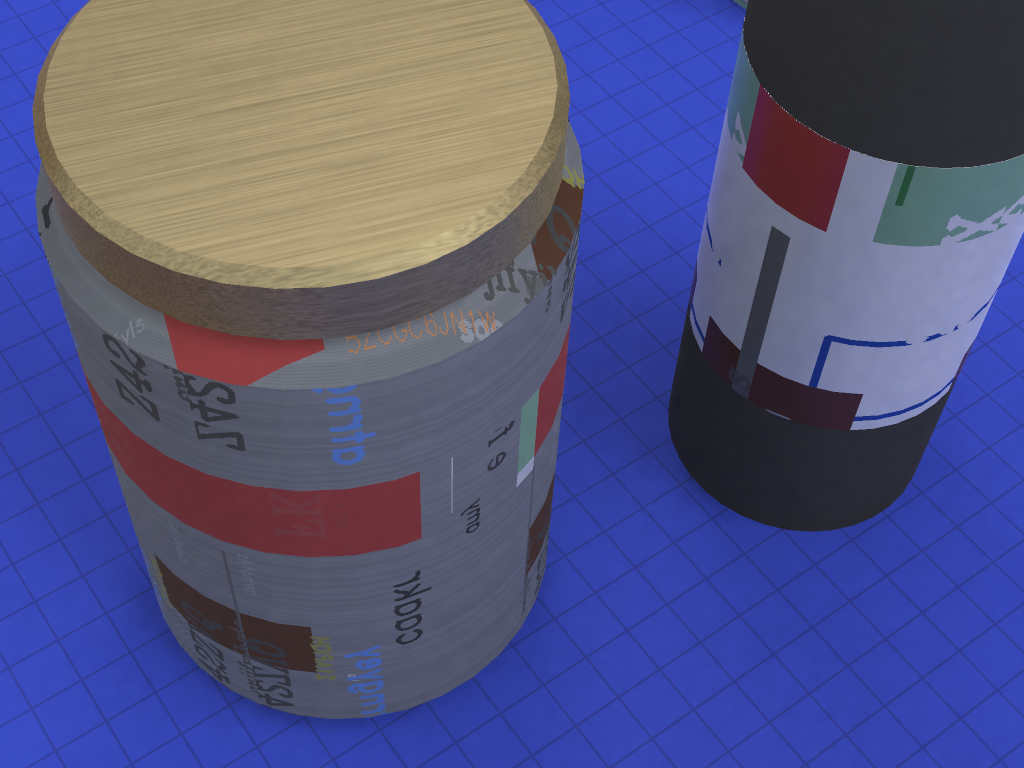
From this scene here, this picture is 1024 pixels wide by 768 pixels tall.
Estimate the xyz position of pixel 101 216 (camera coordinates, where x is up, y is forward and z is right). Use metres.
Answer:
(0.023, 0.205, -0.056)

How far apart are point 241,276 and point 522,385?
2.23 inches

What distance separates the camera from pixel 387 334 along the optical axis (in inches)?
8.43

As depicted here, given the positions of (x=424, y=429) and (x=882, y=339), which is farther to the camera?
(x=882, y=339)

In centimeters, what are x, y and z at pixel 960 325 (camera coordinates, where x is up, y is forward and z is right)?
(1.1, 28.8, 8.6)

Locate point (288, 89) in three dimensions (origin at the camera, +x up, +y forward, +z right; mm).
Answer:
(43, 221, -33)

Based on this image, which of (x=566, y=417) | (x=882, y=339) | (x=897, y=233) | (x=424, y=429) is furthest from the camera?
(x=566, y=417)

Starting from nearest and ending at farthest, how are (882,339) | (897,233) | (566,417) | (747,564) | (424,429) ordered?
(424,429) → (897,233) → (882,339) → (747,564) → (566,417)

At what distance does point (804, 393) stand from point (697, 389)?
3.2 centimetres

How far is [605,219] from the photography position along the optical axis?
395 millimetres

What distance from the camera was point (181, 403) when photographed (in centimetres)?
22.2

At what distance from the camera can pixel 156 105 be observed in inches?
8.59

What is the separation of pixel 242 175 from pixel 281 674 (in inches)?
4.55

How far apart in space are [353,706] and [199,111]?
0.132 meters

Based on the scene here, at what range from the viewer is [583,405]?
358mm

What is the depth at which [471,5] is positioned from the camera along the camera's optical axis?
0.767 feet

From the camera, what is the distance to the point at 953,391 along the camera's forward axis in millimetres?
364

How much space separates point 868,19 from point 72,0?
0.934 feet

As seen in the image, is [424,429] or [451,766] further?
[451,766]

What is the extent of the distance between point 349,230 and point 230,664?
12.2 cm

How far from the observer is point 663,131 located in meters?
0.415

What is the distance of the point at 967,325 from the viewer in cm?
29.1
